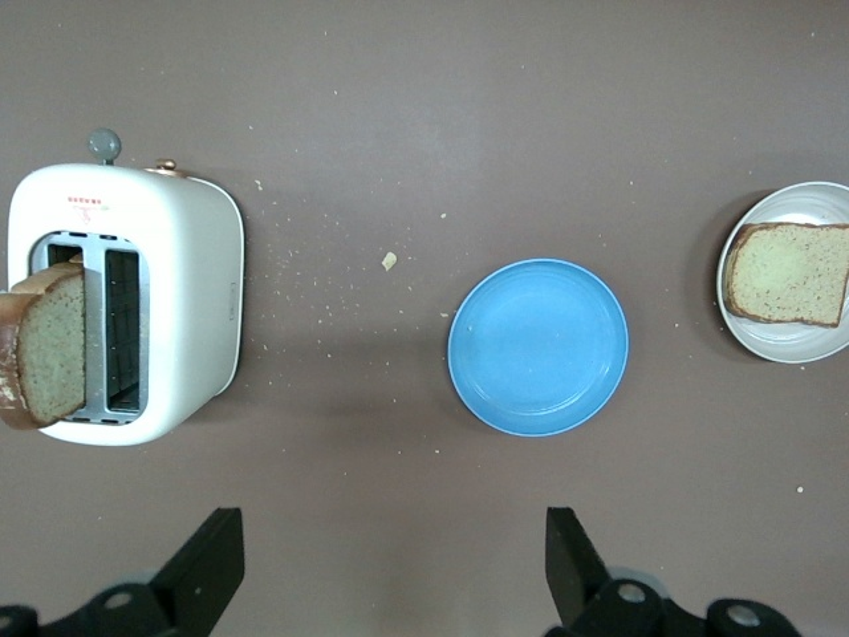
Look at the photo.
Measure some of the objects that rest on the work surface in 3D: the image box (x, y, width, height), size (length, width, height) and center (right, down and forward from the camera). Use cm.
- blue plate: [448, 259, 181, 178], [19.4, 19.2, 1.7], [12.6, 3.4, 57.1] cm

